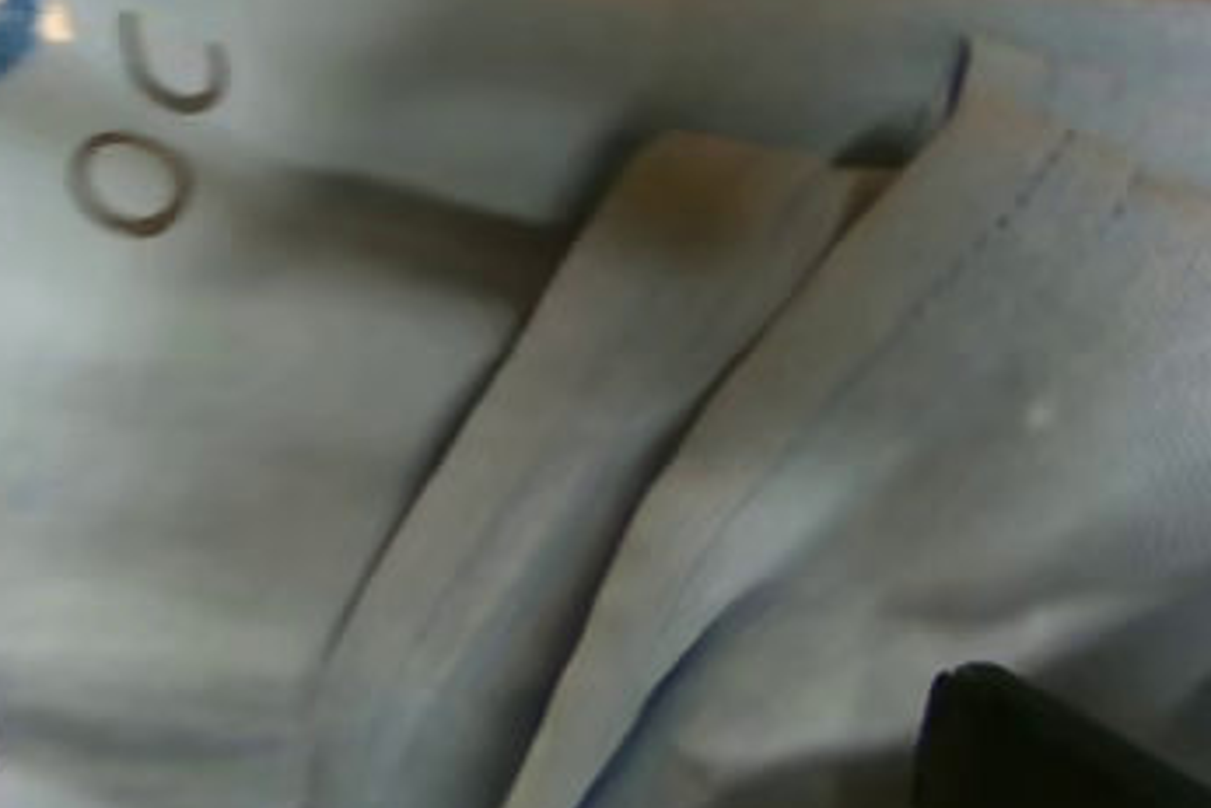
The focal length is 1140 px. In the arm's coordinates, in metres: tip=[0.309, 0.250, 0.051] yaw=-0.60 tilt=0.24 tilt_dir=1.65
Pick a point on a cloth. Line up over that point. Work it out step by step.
Cloth: pixel (460, 369)
Where the gripper would land: (498, 514)
Error right in the image ≈ -0.006 m
Error up in the image ≈ 0.016 m
Image right, in the arm's axes = (cos(yaw), sin(yaw)) = (cos(-0.60), sin(-0.60)) = (0.825, -0.565)
Image up, in the arm's axes = (-sin(yaw), cos(yaw)) = (0.565, 0.825)
Move = error right × image right + error up × image up = -0.006 × (0.825, -0.565) + 0.016 × (0.565, 0.825) = (0.004, 0.017) m
New position = tip + move = (0.309, 0.250) + (0.004, 0.017) = (0.313, 0.267) m
Distance to move = √(0.004² + 0.017²) = 0.017 m
Already lined up (within 0.02 m)? 0.017 < 0.02, so yes
